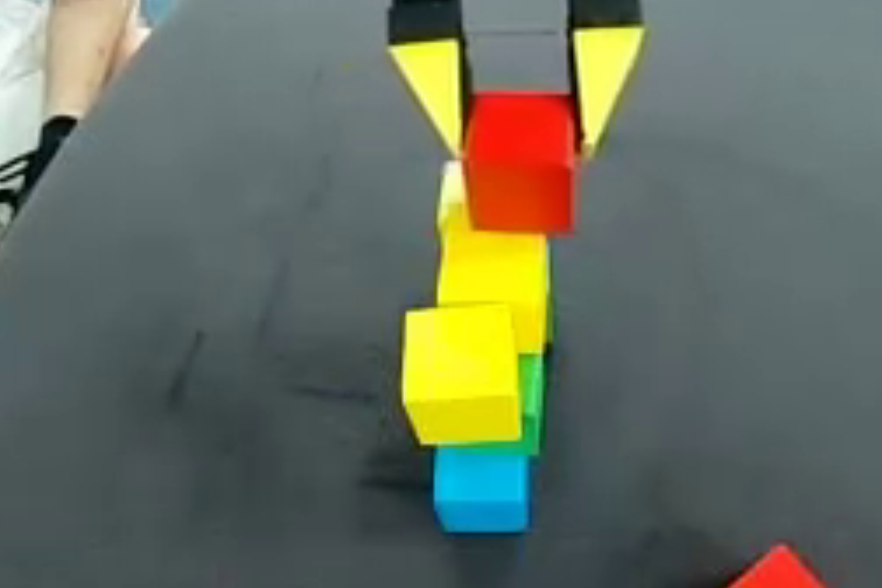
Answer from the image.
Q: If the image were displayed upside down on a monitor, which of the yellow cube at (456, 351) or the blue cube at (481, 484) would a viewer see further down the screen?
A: the yellow cube
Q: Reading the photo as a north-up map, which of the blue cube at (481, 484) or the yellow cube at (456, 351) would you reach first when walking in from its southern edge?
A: the blue cube
